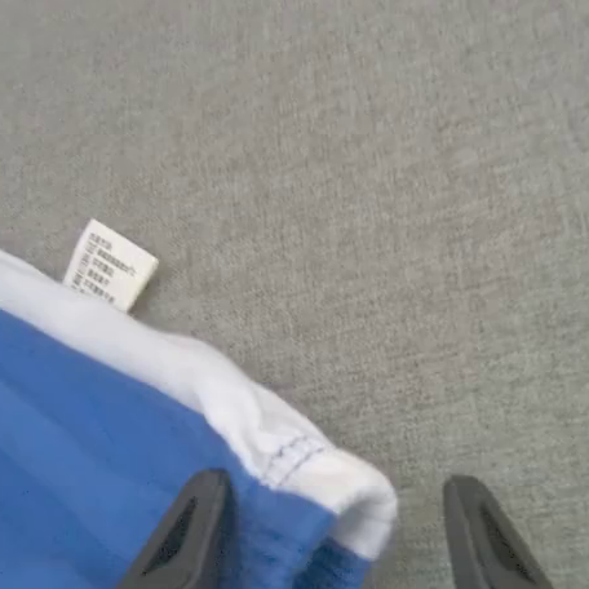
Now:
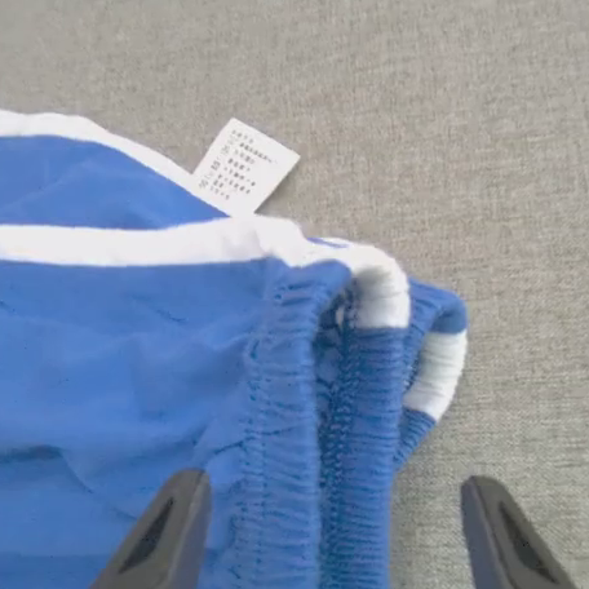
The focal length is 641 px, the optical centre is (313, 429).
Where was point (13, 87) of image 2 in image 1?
out of view
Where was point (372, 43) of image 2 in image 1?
[297, 78]
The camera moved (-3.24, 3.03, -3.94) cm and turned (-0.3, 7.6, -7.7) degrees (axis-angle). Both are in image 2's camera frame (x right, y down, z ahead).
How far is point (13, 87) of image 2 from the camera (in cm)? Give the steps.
In image 1: out of view, so can't triangulate
Estimated depth ≈ 24.7 cm
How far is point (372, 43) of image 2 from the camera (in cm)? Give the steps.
In image 1: (297, 78)
Lens distortion: small
Without the rotation = (297, 78) rotated by (0.3, -7.6, 7.7) degrees = (259, 66)
Disparity in x = 259 − 372 = -113 px
Pixels from centre = 259 − 313 = -54 px
Depth = (focal length × move right − pixels from centre × move ahead) / disparity = (641 × (-3.24) − (-54) × (-3.94)) / (-113) = (-2076.84 − 212.76) / (-113) = -2289.6 / (-113) = 20.3 cm
